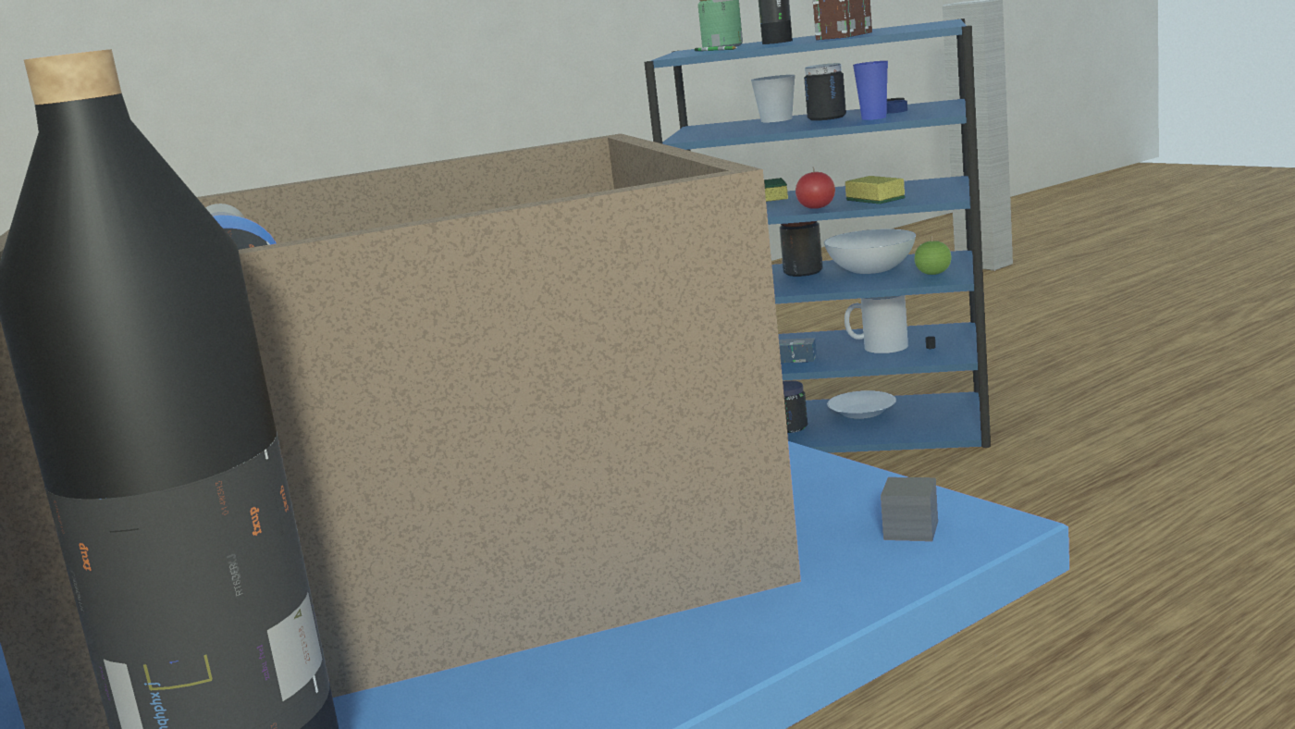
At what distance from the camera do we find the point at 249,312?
19.55 inches

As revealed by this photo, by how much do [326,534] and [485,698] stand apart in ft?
0.352

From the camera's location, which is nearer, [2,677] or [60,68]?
[60,68]

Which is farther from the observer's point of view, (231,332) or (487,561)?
(487,561)

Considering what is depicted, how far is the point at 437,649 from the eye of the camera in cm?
62.6

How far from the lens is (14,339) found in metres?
0.458

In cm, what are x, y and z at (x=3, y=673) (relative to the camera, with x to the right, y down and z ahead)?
(-34.6, 16.6, 68.3)

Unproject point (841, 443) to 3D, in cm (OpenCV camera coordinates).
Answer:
(38.9, 15.9, 255.7)

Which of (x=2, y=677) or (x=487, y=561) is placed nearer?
(x=487, y=561)

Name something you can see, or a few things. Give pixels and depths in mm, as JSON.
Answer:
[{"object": "cube", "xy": [909, 509], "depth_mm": 703}]

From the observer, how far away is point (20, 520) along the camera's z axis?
1.824 ft

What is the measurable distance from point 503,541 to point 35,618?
0.212 meters

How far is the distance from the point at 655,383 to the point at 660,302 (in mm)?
40

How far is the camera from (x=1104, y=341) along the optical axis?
3.043 metres

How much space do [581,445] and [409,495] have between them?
8.6cm

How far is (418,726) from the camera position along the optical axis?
582 millimetres

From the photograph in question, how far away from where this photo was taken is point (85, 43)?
3067 mm

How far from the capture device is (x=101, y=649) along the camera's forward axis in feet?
1.608
